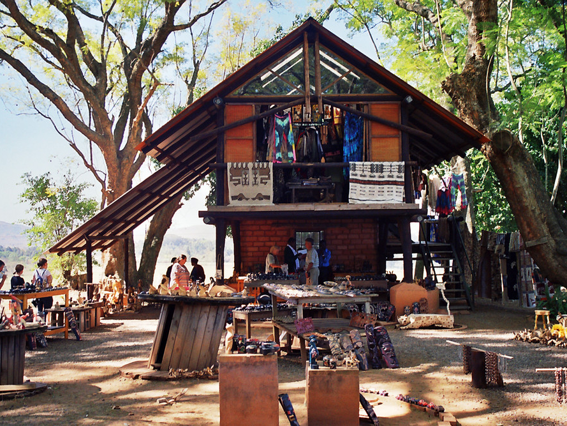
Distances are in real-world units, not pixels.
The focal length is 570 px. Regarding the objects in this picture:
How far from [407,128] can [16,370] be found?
10664mm

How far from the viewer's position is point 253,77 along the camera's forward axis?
1447cm

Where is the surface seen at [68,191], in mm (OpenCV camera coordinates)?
(-9838, -964, 26168)

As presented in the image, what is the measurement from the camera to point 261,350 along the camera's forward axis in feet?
18.0

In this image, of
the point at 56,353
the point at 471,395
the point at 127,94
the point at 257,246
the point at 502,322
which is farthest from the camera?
the point at 127,94

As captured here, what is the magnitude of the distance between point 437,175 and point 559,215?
13.8 ft

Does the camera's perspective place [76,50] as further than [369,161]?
Yes

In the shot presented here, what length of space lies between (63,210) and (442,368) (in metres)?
21.4

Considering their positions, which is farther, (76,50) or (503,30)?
(76,50)

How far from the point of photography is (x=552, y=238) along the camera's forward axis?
1399cm

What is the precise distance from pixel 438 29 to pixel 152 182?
29.1 ft

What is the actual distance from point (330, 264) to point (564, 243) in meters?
6.51

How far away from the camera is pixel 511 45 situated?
48.2ft

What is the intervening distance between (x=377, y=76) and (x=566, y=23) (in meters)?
4.38

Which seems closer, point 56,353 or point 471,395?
point 471,395

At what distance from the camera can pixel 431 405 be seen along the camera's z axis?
20.0 ft

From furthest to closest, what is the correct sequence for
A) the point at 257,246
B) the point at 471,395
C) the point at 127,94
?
the point at 127,94 → the point at 257,246 → the point at 471,395

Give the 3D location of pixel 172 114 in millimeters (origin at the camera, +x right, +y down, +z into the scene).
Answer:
(-5472, -4875, 28265)

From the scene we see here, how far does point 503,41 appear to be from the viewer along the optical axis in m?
14.7

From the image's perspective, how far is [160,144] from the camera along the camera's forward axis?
48.3 feet

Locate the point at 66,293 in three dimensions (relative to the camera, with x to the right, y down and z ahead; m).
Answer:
(-4.87, 1.80, 12.80)

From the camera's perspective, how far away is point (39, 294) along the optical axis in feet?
37.1

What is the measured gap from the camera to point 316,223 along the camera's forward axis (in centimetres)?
1852
